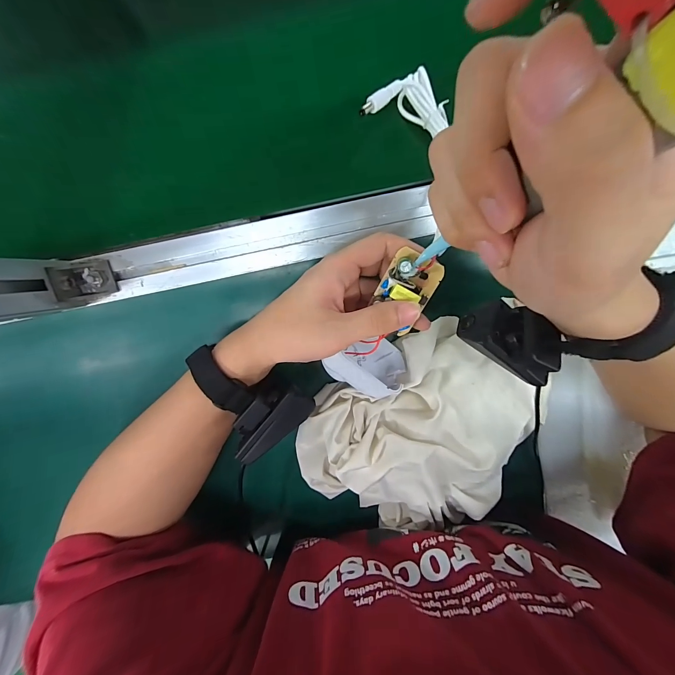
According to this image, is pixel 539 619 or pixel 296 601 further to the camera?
pixel 296 601

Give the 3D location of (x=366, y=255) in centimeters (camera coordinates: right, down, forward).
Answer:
(2.1, -5.9, 22.5)

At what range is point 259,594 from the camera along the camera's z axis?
0.253 meters

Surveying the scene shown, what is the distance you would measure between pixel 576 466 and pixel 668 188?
1.024 feet

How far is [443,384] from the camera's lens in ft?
0.856

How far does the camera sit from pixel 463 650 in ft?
0.575

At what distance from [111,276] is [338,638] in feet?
1.052

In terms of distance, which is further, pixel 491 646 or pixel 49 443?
pixel 49 443

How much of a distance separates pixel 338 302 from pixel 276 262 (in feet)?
0.268

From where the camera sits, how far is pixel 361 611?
20.9cm

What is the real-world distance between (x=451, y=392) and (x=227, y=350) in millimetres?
180

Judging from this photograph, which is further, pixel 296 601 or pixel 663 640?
pixel 296 601

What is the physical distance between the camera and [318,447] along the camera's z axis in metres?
0.308

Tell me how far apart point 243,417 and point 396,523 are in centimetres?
18.6

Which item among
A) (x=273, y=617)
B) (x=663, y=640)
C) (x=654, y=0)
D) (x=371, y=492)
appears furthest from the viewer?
(x=371, y=492)

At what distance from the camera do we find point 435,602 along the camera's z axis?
21.5 centimetres

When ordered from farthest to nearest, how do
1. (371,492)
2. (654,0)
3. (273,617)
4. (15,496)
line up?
(15,496) → (371,492) → (273,617) → (654,0)

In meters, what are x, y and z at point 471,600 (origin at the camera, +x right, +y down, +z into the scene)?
(0.090, 0.176, 0.211)

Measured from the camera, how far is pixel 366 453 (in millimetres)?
258

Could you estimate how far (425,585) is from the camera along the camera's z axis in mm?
231

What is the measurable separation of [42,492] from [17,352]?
206 millimetres

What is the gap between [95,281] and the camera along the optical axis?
267 millimetres

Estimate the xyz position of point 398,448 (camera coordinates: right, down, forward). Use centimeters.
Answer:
(4.9, 8.8, 25.0)
